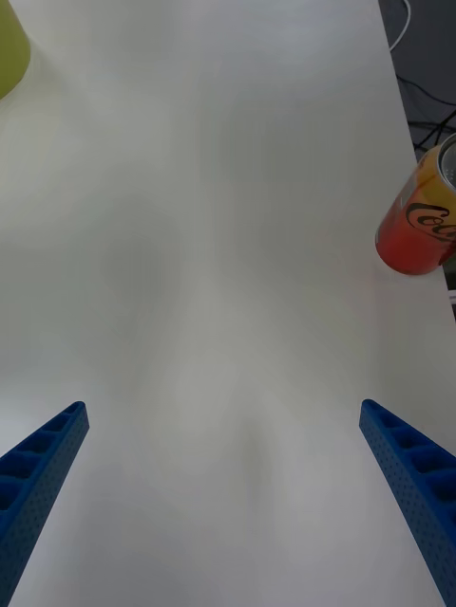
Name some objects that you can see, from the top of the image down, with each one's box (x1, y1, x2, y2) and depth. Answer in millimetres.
black cable: [408, 120, 456, 133]; 1271 mm
red orange soda can: [375, 135, 456, 274]; 281 mm

